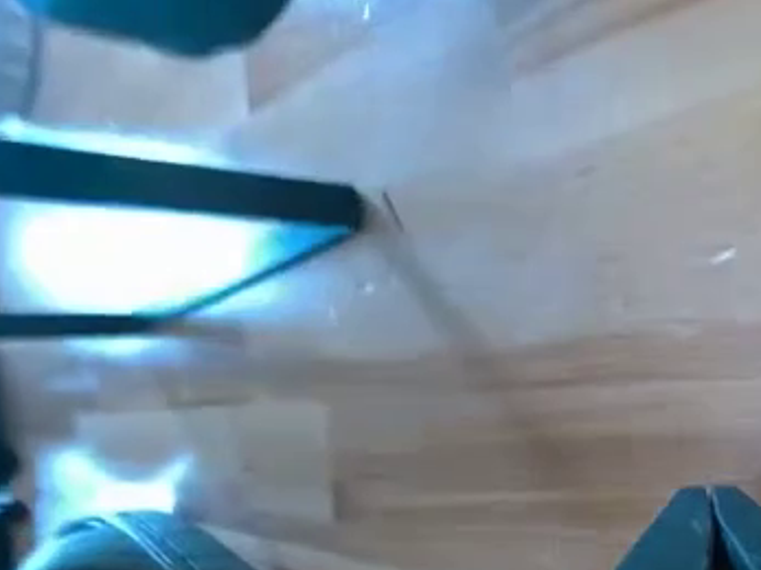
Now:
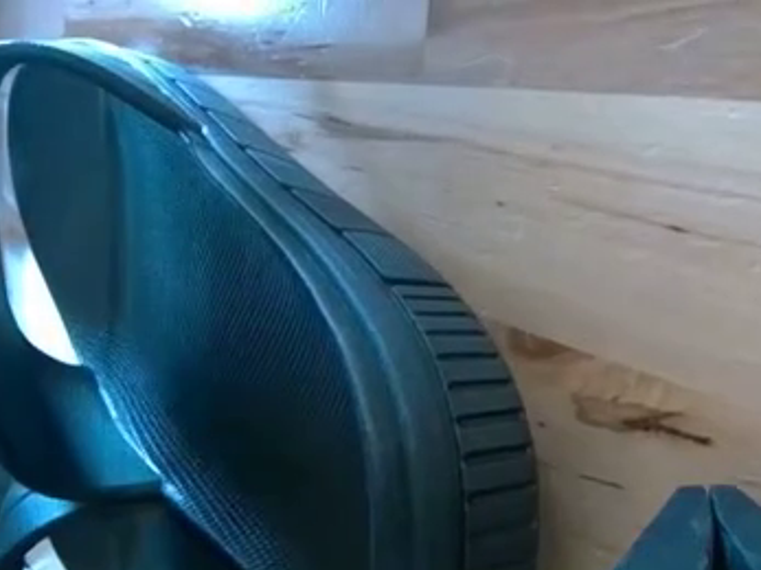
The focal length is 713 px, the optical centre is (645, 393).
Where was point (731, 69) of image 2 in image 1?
out of view
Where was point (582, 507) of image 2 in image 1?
out of view
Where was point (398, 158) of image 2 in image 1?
out of view
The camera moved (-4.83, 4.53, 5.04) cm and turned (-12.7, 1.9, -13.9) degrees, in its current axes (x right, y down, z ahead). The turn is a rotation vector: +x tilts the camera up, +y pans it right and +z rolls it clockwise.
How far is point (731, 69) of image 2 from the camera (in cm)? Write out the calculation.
Match in image 1: out of view, so can't triangulate
Estimated depth ≈ 10.6 cm
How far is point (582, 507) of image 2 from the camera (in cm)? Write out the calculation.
Match in image 1: out of view, so can't triangulate
Estimated depth ≈ 13.6 cm
